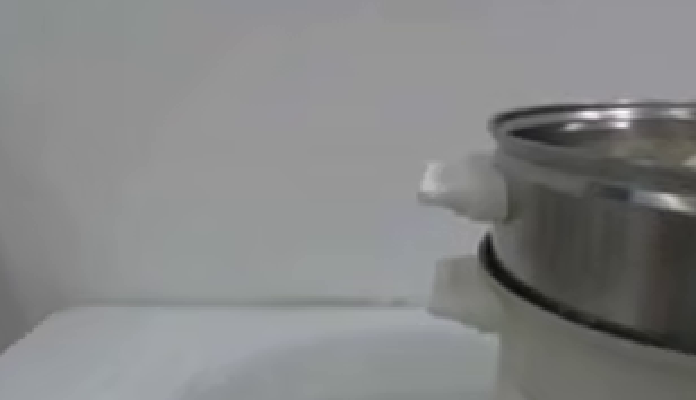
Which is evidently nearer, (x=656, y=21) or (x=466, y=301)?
(x=466, y=301)

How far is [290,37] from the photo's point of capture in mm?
698

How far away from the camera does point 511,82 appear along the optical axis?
2.230 feet

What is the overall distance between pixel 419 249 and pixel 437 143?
4.20 inches

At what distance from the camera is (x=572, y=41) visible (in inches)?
26.11

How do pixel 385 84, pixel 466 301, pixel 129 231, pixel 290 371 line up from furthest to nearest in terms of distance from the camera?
pixel 129 231, pixel 385 84, pixel 290 371, pixel 466 301

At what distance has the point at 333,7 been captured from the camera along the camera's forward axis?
68.6 cm

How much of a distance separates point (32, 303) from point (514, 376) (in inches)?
22.88

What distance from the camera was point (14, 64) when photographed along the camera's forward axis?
2.418ft

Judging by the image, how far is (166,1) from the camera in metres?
0.705

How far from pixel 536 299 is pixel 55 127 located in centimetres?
56.1

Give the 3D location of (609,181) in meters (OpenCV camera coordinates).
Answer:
(0.103, -0.007, 0.283)

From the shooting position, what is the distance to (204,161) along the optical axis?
2.417 ft

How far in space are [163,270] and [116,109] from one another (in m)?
0.159

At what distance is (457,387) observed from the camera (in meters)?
0.565

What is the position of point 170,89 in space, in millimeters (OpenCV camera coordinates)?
(-159, -100, 724)

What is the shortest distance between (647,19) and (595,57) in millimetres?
56

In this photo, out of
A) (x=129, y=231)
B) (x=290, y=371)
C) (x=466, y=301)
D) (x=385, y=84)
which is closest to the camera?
(x=466, y=301)

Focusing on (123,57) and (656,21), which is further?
(123,57)

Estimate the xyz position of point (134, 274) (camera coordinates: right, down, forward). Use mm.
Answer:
(-209, 76, 774)

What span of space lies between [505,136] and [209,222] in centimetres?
45.9

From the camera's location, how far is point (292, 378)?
23.48 inches
